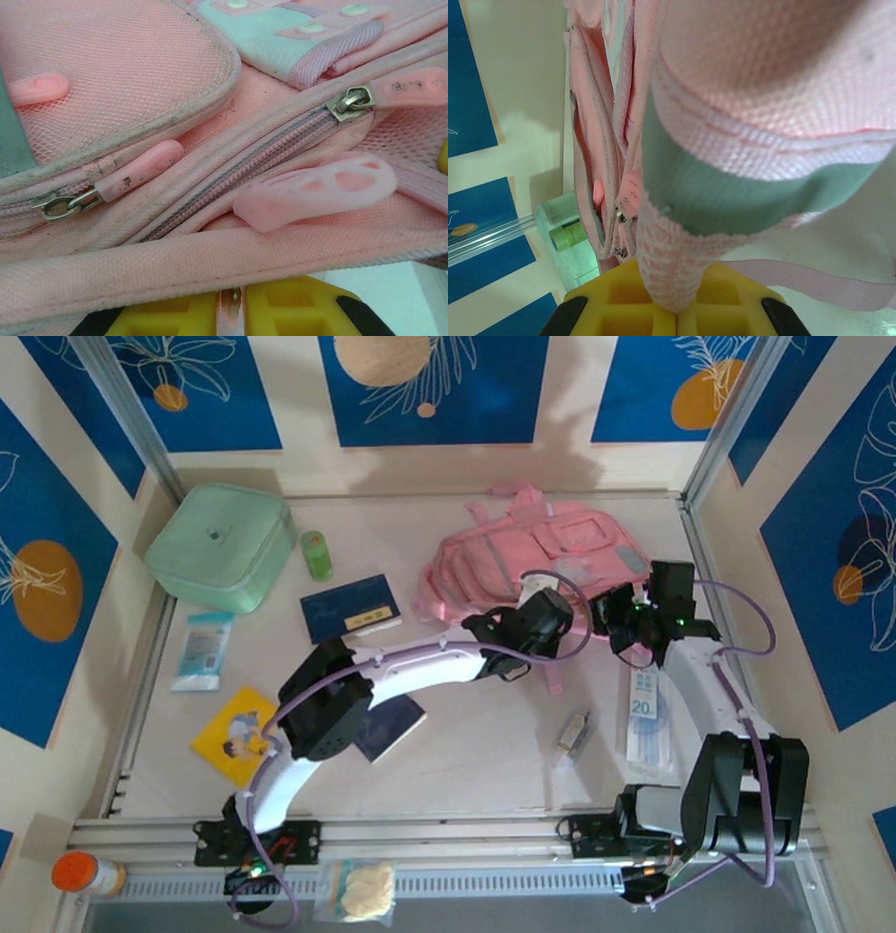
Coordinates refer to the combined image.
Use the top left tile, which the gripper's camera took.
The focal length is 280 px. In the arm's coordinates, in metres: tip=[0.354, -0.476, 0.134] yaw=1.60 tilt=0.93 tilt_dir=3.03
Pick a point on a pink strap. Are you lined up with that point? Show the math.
Pink strap: pixel (210, 262)
Where the gripper would land if it went straight down: (229, 268)
Error right in the picture ≈ -0.010 m
Error up in the picture ≈ -0.001 m
Picture right, in the arm's axes = (cos(yaw), sin(yaw)) = (cos(1.60), sin(1.60)) = (-0.029, 1.000)
Picture up, in the arm's axes = (-sin(yaw), cos(yaw)) = (-1.000, -0.029)
Move = error right · picture right + error up · picture up = -0.010 · (-0.029, 1.000) + (-0.001) · (-1.000, -0.029) = (0.001, -0.010) m
New position = tip + move = (0.354, -0.476) + (0.001, -0.010) = (0.355, -0.486) m
Length of the move = √(0.001² + (-0.010)²) = 0.010 m
Lined up (within 0.02 m)? 0.010 < 0.02, so yes
